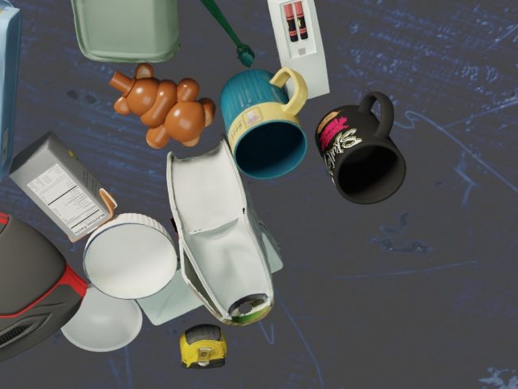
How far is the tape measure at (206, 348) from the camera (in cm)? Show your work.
Edges: (179, 347), (227, 347)
Actual span ~ 6.7 cm
Span in the image = 227 - 179 = 48 px
Focal length ~ 740 px
Depth = focal length * actual span / span in the image = 740 * 6.7 / 48 = 103.3 cm
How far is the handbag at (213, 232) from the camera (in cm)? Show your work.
Edges: (195, 156), (243, 325)
Actual span ~ 20.4 cm
Span in the image = sqrt((243 - 195)**2 + (325 - 156)**2) = 176 px
Depth = focal length * actual span / span in the image = 740 * 20.4 / 176 = 85.8 cm
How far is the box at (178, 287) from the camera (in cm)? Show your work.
Edges: (147, 317), (276, 241)
Actual span ~ 19.8 cm
Span in the image = sqrt((276 - 147)**2 + (317 - 241)**2) = 150 px
Depth = focal length * actual span / span in the image = 740 * 19.8 / 150 = 97.7 cm
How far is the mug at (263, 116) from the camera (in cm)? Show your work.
Edges: (263, 70), (263, 179)
Actual span ~ 12.4 cm
Span in the image = 179 - 70 = 109 px
Depth = focal length * actual span / span in the image = 740 * 12.4 / 109 = 84.2 cm
